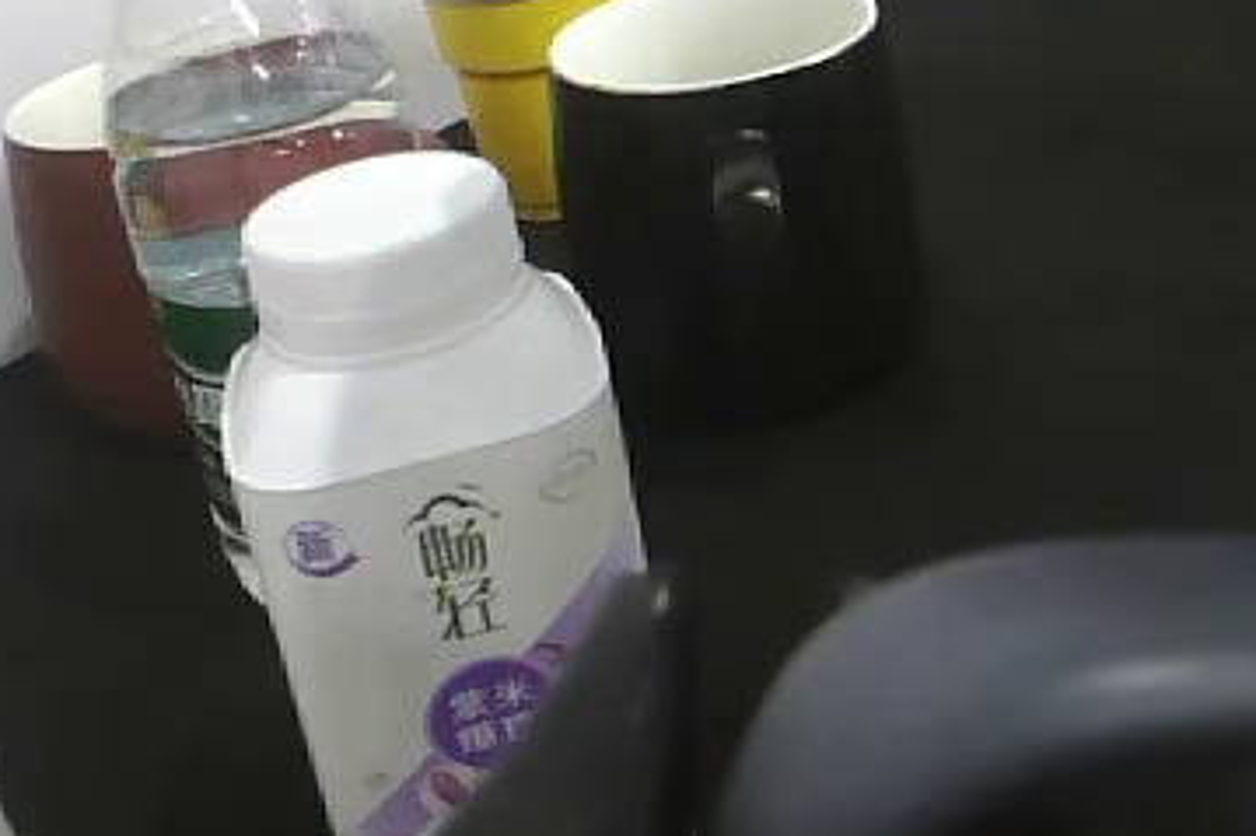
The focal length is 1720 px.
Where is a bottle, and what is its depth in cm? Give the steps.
Pixel: (421, 435)
Edges: (259, 560), (624, 462)
Size in pixels = √((624 − 259)² + (560 − 462)²) = 378 px
True size ≈ 5.3 cm
Depth = focal length × true size ÷ size in pixels = 1720 × 5.3 ÷ 378 = 24.1 cm
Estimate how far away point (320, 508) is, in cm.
23.5
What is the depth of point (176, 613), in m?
0.364
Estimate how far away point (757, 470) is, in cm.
38.2
